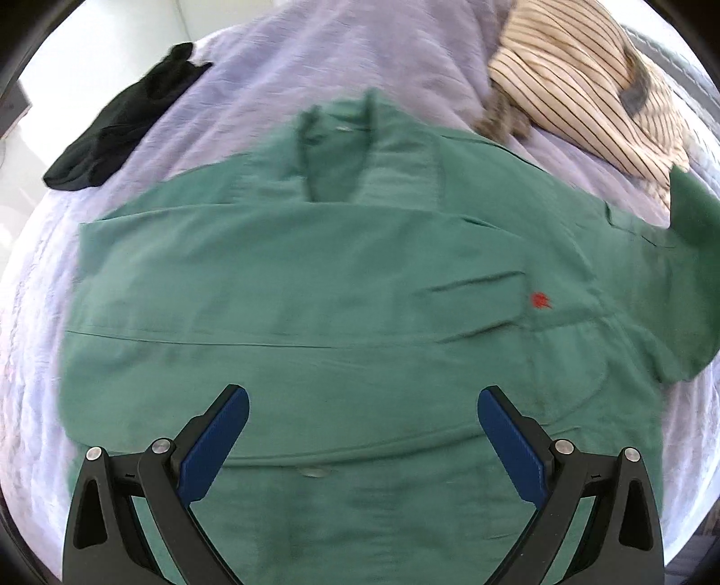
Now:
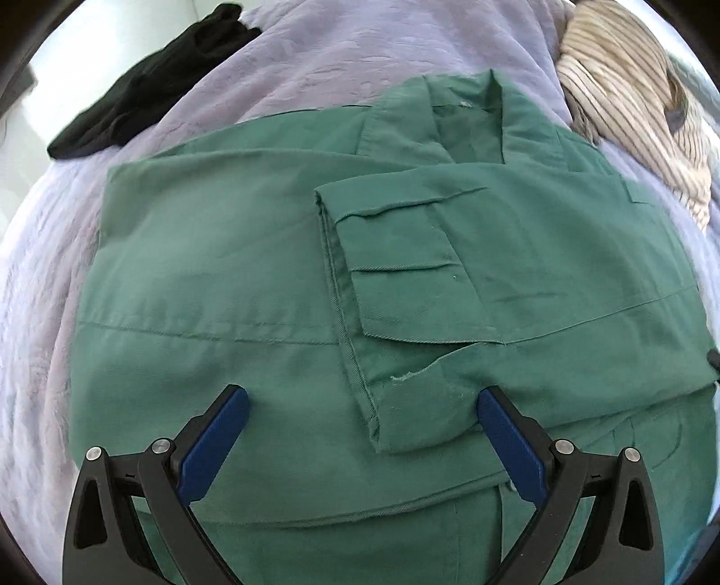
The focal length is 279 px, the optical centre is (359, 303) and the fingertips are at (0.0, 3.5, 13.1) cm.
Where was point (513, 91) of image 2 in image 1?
[389, 105]
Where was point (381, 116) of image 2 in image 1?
[251, 162]
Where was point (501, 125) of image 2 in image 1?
[370, 143]
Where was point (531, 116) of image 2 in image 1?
[402, 128]
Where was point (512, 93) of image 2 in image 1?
[385, 108]
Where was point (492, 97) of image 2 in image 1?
[370, 115]
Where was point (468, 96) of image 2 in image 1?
[349, 118]
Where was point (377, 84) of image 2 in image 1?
[278, 121]
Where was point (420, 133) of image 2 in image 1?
[282, 171]
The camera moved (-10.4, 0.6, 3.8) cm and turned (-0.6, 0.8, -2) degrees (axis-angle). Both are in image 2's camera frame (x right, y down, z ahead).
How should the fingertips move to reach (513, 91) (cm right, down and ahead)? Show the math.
Match in image 1: (389, 105)
Lens distortion: too large to triangulate
Estimated depth ≈ 16.1 cm
Right of the camera ≈ 13.4 cm
Down from the camera ≈ -18.4 cm
From the fingertips = (right, down, depth) − fingertips = (13.4, -18.4, 16.1) − (0.0, 3.5, 13.1) = (13.4, -21.9, 3.0) cm
Between the fingers? no
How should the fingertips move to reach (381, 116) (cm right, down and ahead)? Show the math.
Match in image 1: (251, 162)
Lens distortion: too large to triangulate
Estimated depth ≈ 16.3 cm
Right of the camera ≈ 1.5 cm
Down from the camera ≈ -13.1 cm
From the fingertips = (right, down, depth) − fingertips = (1.5, -13.1, 16.3) − (0.0, 3.5, 13.1) = (1.5, -16.6, 3.2) cm
Between the fingers? no
